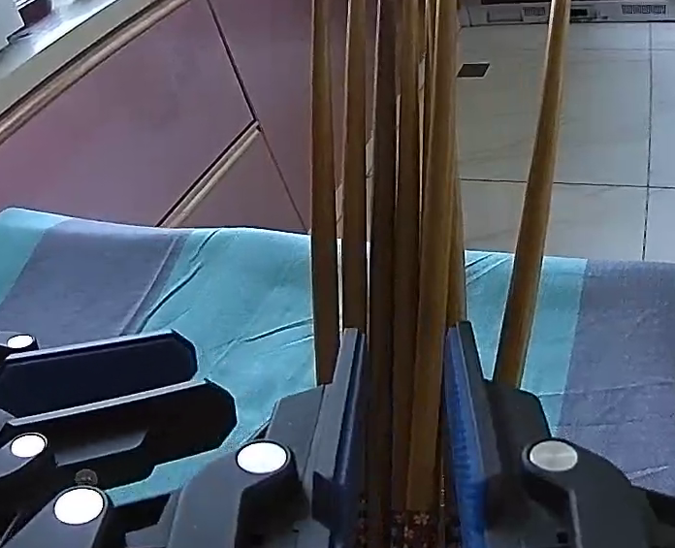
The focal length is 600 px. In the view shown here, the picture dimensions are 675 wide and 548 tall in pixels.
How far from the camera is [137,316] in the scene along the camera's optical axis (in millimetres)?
364

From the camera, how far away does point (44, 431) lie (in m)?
0.11

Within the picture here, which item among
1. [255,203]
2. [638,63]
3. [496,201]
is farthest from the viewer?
[638,63]

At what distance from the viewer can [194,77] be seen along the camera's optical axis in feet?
3.31

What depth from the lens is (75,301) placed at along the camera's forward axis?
0.40 meters

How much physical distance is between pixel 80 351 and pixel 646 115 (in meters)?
1.71

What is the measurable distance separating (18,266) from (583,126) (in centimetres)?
151.0

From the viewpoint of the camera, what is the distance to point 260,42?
1158 mm

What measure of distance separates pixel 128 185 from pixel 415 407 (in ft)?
2.85

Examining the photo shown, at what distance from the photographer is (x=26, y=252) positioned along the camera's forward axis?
0.46 metres

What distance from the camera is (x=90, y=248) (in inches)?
16.88

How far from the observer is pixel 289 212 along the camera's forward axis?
1.33m

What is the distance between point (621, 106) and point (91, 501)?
1.79m

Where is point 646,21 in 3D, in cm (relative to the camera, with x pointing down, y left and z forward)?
(-92.6, -114.7, 186.2)

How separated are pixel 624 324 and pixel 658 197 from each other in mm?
1220

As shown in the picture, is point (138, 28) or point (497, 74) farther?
point (497, 74)

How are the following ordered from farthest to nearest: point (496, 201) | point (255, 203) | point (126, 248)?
point (496, 201), point (255, 203), point (126, 248)

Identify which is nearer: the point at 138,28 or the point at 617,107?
the point at 138,28

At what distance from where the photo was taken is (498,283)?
29.0 cm

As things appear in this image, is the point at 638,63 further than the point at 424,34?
Yes

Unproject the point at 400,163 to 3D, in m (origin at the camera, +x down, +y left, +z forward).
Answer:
(-0.025, -0.014, 0.131)

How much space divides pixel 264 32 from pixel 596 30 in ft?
4.61

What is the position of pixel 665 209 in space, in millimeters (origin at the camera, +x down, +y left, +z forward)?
(-134, -761, 1231)
